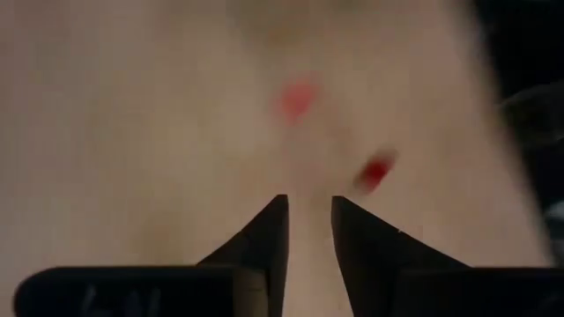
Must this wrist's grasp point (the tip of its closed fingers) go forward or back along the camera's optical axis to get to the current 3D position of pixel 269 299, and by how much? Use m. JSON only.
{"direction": "back", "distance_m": 0.050}

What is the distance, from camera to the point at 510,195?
28.2 cm

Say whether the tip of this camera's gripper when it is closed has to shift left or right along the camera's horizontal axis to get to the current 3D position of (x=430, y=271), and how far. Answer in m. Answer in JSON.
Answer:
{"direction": "right", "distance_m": 0.017}

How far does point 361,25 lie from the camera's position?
0.252m

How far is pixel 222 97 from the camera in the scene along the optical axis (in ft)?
0.726

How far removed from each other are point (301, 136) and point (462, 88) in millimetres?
170

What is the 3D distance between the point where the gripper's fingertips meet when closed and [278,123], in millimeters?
131

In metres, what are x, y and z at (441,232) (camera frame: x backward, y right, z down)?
(-0.262, 0.146, 0.066)

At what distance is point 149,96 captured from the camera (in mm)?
209

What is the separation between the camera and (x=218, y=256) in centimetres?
6.2

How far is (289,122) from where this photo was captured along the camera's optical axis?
0.233 m

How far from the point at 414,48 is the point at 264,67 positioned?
0.144 metres

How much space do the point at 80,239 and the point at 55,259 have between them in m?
0.019

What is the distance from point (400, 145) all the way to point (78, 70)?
0.855 ft

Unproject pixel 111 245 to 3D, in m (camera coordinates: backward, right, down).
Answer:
(-0.199, -0.122, 0.059)

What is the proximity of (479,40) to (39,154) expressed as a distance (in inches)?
15.35

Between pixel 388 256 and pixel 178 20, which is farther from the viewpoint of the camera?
pixel 178 20

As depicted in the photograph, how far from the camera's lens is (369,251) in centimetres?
7.1

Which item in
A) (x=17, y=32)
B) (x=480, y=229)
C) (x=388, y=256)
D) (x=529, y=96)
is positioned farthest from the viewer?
(x=480, y=229)

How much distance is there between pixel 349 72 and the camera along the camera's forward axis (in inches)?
9.71

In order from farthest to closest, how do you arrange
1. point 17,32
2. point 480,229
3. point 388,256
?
1. point 480,229
2. point 17,32
3. point 388,256

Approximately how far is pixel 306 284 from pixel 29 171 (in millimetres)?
215

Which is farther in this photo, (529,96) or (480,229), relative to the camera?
(480,229)

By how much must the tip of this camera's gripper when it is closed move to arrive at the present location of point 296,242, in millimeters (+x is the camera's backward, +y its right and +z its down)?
(-120, 0, 46)

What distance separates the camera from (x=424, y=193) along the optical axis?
25.9cm

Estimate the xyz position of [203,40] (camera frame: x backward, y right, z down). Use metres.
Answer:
(-0.220, -0.063, -0.094)
